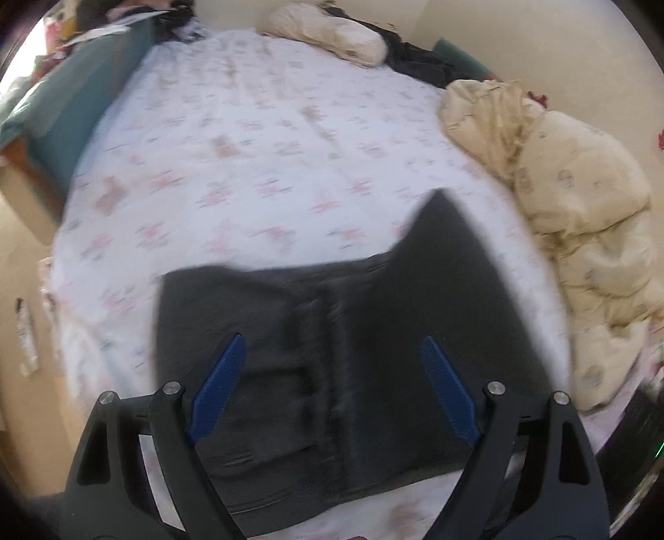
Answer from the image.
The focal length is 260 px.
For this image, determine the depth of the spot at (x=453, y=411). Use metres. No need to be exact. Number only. 0.07
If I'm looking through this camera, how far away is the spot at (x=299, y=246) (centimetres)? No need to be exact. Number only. 35
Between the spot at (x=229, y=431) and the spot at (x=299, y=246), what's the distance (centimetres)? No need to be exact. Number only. 25
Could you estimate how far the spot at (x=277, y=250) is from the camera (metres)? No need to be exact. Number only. 0.33
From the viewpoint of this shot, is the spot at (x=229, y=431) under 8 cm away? nope
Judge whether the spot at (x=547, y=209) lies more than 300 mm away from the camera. yep
